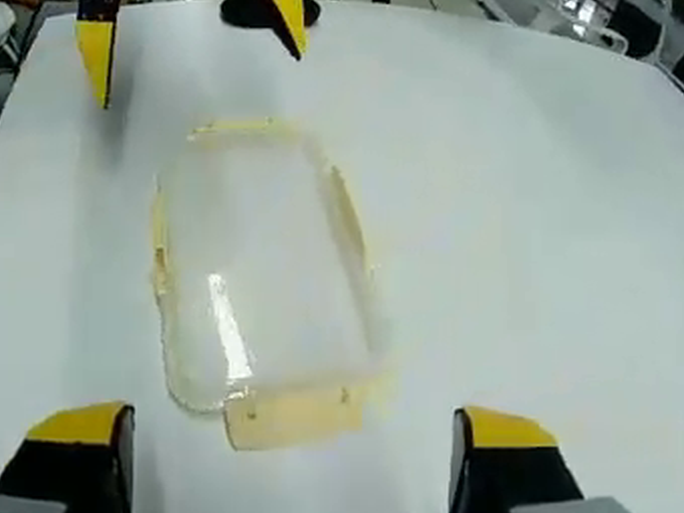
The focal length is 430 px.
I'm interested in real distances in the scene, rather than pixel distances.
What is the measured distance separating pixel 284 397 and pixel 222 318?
0.165 feet

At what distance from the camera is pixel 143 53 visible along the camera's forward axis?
0.31 meters

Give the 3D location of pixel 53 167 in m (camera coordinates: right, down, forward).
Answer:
(-0.187, -0.053, 0.225)

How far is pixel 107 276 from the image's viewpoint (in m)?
0.20

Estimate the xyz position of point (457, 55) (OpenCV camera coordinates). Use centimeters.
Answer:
(13.7, -22.1, 42.8)

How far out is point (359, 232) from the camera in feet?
0.76

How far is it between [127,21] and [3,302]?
0.32 m

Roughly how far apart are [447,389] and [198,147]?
214 millimetres

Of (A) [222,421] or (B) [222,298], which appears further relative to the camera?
(B) [222,298]

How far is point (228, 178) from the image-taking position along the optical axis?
0.25 meters

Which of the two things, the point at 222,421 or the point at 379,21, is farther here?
the point at 379,21

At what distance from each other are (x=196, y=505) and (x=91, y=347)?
0.09 meters

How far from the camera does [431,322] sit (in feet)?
0.76

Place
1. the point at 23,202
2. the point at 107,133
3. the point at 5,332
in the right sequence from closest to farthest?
1. the point at 5,332
2. the point at 23,202
3. the point at 107,133

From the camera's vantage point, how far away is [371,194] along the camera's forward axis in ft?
0.90

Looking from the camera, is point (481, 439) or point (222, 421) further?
point (222, 421)

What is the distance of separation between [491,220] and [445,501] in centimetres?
18.8

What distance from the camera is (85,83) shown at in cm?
27.5

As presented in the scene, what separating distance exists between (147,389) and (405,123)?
26.6 centimetres

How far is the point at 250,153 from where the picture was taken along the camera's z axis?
27.0 cm

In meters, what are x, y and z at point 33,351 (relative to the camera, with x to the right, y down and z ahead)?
(-0.149, 0.053, 0.166)

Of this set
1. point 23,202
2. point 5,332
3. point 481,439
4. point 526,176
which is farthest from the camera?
point 526,176

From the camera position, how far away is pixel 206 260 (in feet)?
0.72
